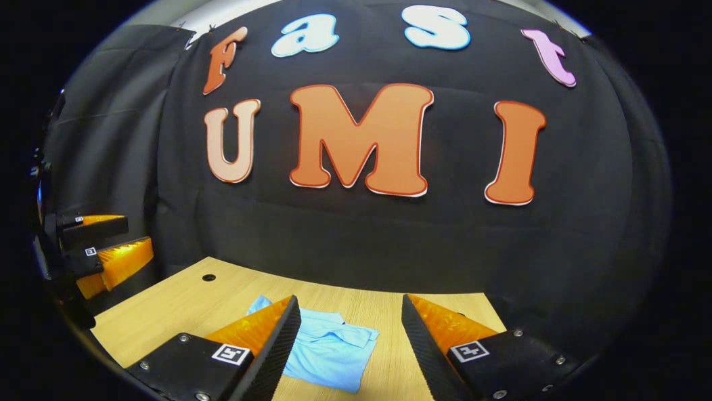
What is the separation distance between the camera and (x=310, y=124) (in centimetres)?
35.2

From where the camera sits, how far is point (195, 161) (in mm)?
473

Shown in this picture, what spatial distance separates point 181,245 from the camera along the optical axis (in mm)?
506

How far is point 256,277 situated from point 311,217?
255mm

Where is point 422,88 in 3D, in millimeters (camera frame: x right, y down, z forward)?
(112, -209, 302)

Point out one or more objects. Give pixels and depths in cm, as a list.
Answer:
- wooden table [183, 301]: 32.5 cm

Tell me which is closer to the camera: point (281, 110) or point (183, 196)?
point (281, 110)

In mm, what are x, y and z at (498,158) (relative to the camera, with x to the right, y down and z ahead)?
(246, -84, 309)

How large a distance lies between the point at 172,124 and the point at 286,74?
0.416 m

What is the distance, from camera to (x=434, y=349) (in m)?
0.074

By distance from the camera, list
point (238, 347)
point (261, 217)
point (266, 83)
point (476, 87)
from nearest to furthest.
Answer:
point (238, 347), point (476, 87), point (266, 83), point (261, 217)

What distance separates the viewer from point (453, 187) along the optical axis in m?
0.338

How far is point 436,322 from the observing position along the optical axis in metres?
0.098

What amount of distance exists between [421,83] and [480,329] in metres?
0.371

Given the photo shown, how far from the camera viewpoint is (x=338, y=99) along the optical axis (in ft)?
1.085

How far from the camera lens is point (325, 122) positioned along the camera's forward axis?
347 mm

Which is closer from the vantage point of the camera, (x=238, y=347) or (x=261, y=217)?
(x=238, y=347)

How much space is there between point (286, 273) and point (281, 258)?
5.2 cm
